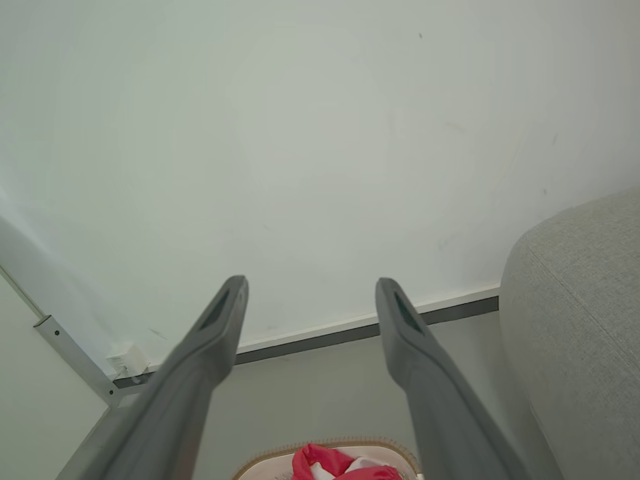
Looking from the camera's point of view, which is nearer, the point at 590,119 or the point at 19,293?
the point at 590,119

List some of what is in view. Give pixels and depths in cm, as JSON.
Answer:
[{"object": "seat", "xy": [637, 321], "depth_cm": 24.8}]

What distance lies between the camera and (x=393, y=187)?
665 mm

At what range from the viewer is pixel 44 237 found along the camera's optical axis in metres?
0.837

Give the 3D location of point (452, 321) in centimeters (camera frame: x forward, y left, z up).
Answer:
(78.0, -32.1, -19.9)

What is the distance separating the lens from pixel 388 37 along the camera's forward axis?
0.560 metres

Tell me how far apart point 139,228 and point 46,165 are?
249mm

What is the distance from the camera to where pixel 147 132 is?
682 millimetres

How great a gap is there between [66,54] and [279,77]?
0.426 metres

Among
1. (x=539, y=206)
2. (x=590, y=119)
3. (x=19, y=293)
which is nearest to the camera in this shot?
(x=590, y=119)

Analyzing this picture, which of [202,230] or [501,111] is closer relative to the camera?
[501,111]

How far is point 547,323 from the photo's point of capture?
330 mm

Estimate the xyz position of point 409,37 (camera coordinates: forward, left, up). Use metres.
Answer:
(0.555, -0.146, 0.332)

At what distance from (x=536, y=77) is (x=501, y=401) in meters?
0.563

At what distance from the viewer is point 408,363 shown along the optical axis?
0.077m

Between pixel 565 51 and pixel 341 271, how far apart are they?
56.4 cm

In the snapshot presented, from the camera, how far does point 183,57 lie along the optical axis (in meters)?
0.612

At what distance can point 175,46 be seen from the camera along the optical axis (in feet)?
1.986
